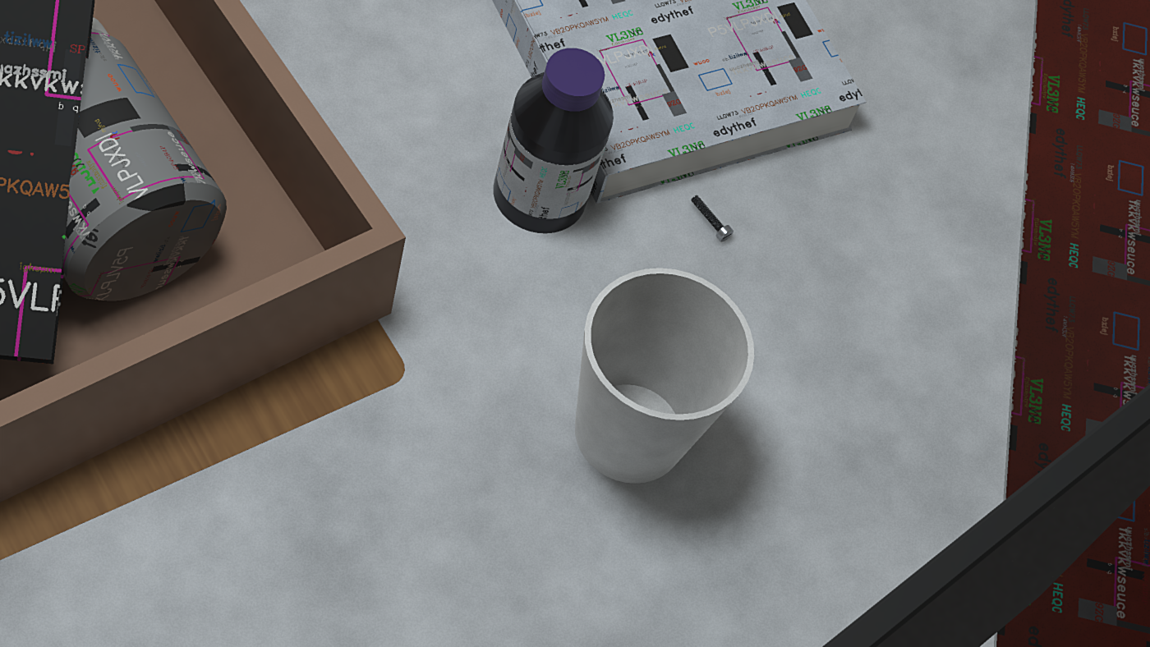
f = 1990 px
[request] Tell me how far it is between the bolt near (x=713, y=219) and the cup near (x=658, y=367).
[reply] Looks like 0.114 metres.
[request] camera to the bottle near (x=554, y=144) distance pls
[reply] Around 1.010 metres.
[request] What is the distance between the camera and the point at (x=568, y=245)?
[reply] The depth is 1.077 metres.
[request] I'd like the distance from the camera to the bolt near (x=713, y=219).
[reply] Approximately 1.095 metres.
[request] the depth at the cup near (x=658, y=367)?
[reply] 1.021 metres, roughly.
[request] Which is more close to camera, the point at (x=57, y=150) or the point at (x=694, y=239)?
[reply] The closer one is the point at (x=57, y=150).
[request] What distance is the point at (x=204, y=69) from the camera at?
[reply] I'd say 1.083 metres.
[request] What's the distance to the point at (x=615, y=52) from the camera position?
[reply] 1.112 metres.
